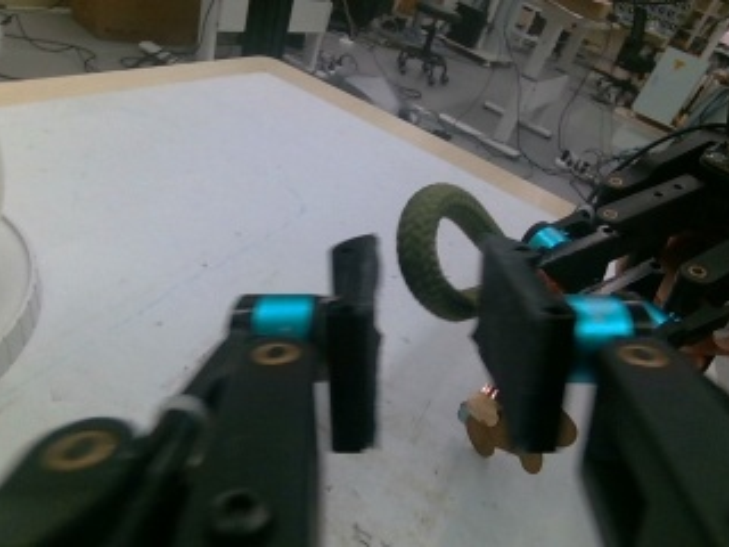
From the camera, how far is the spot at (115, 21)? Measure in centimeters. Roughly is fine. Roughly 241 cm.
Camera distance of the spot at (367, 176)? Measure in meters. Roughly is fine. Roughly 0.42 m.
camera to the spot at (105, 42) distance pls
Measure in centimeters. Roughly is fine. Roughly 240 cm.
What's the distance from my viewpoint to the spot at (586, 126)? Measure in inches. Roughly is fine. Roughly 137 in.
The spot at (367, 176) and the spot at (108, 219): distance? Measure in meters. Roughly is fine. Roughly 0.21 m.
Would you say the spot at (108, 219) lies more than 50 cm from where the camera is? No.
